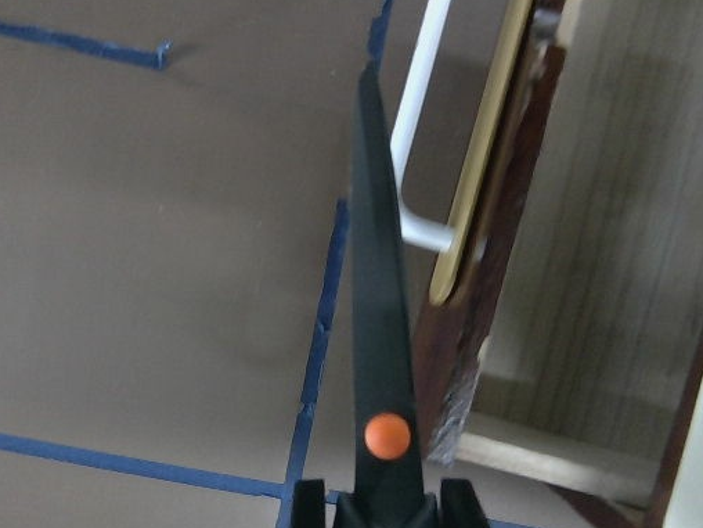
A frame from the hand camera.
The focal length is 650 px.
Question: i need the depth for pixel (233, 221)
Give it in meters. Reply in plain English.
Answer: About 0.416 m from the camera.

Question: i need the depth for pixel (673, 93)
Give it in meters. Reply in plain English.
Answer: 0.382 m, roughly.

Question: How far apart, point to point, are pixel (413, 187) and pixel (47, 28) in meters? Reply in plain English.
Answer: approx 0.250 m

Question: Compare pixel (305, 489) with pixel (136, 205): which one is closer to the camera? Reply in plain English.
Answer: Pixel (305, 489) sits closer.

